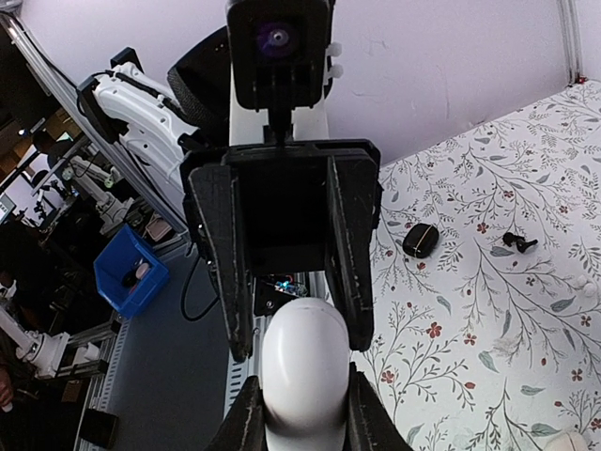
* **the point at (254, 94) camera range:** 5.0 in
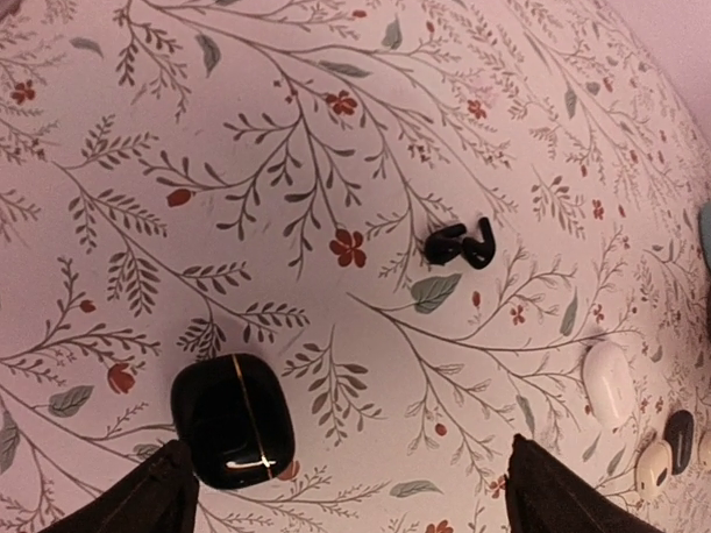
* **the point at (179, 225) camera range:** 6.1 in
